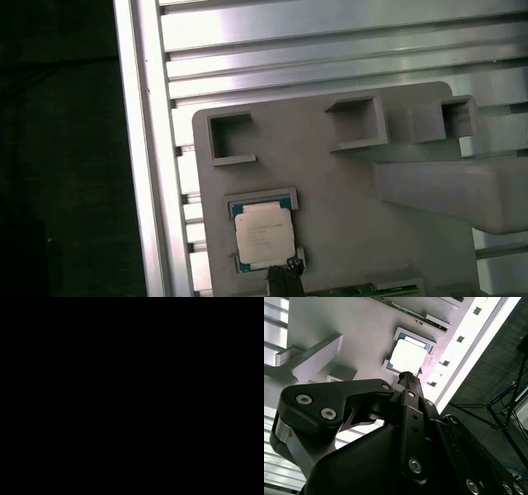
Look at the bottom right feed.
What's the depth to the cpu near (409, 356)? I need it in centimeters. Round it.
23cm, roughly.
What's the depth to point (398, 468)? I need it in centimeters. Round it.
6cm or so.
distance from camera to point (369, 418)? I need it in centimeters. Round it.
Somewhere near 11cm.
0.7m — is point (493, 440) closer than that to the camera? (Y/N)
N
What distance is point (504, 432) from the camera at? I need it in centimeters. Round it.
I'd say 93cm.
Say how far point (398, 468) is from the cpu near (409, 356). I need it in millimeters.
About 189mm.
